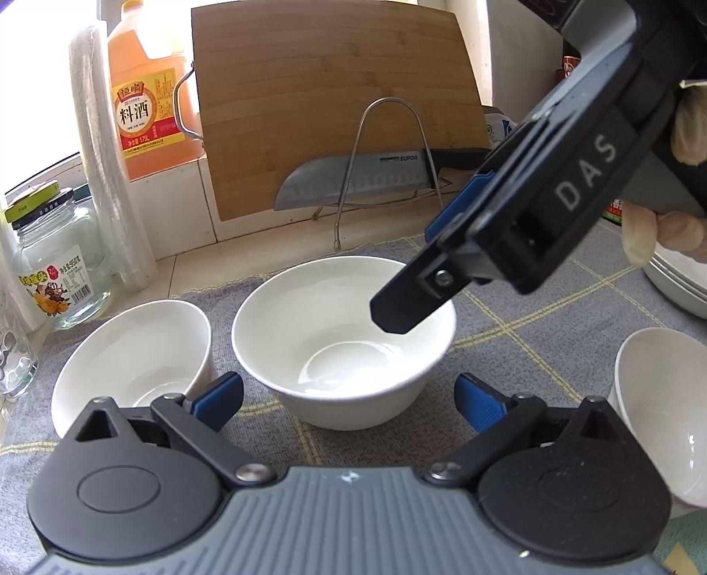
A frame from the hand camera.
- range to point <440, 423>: 166 millimeters.
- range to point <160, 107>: 286 millimeters.
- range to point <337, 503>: 49 millimeters.
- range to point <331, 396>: 120 millimeters.
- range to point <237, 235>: 398 millimeters.
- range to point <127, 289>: 311 millimeters.
